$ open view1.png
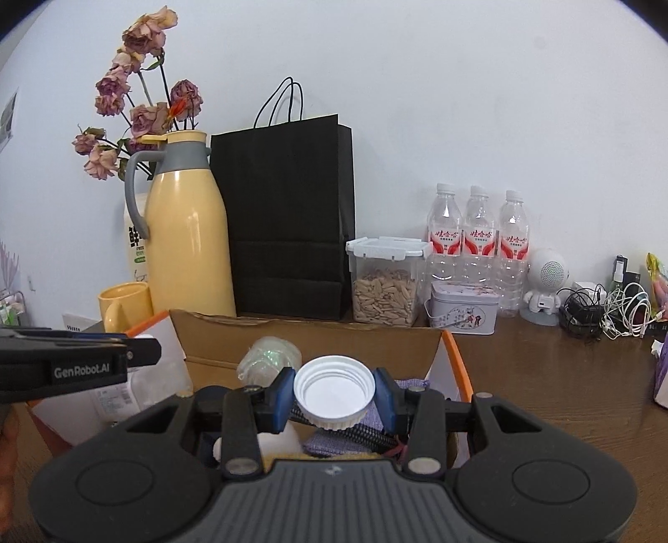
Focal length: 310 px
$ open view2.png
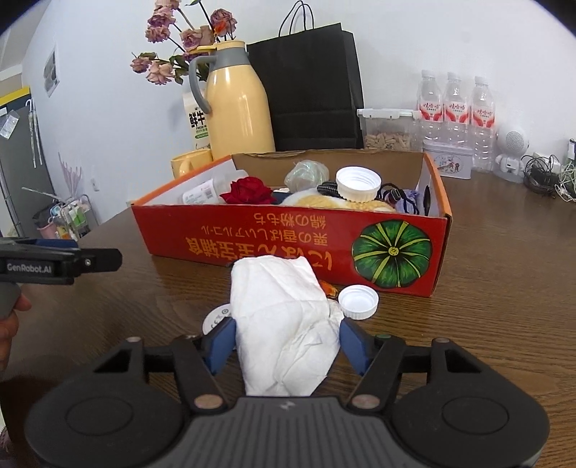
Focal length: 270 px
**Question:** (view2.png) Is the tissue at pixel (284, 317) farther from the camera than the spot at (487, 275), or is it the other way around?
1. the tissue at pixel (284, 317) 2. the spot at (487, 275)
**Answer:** 2

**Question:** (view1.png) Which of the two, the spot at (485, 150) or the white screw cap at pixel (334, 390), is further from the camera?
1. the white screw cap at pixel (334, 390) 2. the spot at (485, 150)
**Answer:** 2

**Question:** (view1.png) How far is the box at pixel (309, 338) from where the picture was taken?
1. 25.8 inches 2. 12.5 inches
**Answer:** 2

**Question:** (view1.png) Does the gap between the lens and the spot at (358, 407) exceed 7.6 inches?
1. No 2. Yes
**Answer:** 1

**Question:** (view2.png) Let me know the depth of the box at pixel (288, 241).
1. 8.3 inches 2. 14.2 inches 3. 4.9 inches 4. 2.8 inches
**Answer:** 1

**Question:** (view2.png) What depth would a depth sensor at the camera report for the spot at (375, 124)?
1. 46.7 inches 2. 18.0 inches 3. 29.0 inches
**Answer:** 2

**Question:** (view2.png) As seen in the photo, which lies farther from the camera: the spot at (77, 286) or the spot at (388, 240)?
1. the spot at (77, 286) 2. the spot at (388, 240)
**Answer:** 1

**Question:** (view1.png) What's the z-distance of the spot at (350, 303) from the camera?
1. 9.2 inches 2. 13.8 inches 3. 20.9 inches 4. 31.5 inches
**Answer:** 3

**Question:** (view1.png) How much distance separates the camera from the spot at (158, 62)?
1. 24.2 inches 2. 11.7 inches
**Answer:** 2

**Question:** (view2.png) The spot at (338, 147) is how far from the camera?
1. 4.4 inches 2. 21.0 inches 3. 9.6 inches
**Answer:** 2

